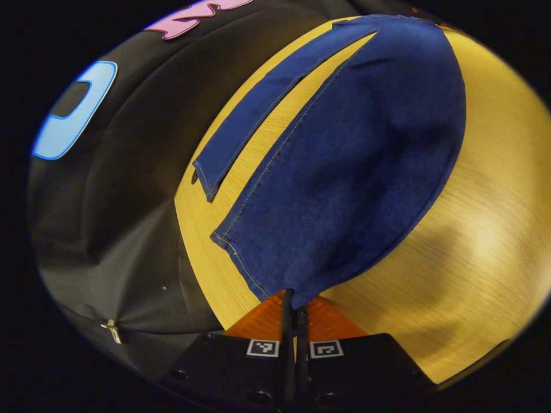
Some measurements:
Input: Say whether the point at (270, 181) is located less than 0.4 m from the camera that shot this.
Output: yes
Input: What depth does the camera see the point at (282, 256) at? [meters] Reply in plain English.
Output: In this image, the depth of the point at (282, 256) is roughly 0.163 m.
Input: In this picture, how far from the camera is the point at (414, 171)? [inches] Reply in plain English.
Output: The z-distance from the camera to the point at (414, 171) is 3.7 in.
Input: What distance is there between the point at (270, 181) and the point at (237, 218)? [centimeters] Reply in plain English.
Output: The distance from the point at (270, 181) to the point at (237, 218) is 6.8 cm.
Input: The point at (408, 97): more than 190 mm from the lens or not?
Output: no
